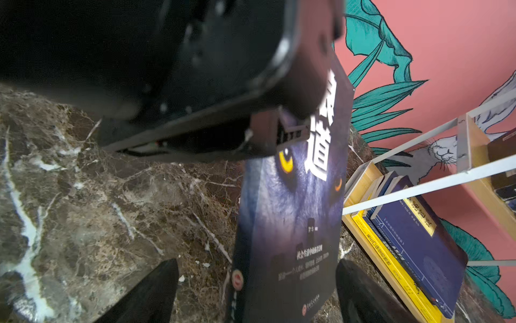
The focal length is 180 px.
Would a depth camera at this viewpoint give the dark book seen at 303,220 a greater depth reading than the yellow label seen at 412,203? -> no
To separate the dark book seen at 303,220 from the yellow label seen at 412,203 by inserting the gripper between them, on which side of the dark book seen at 303,220 does it enter in the image, right or left? -> right
If a laser pointer held at the yellow label seen at 412,203 put its dot on the dark book seen at 303,220, in which direction across the image was it shining, left or right? -> left
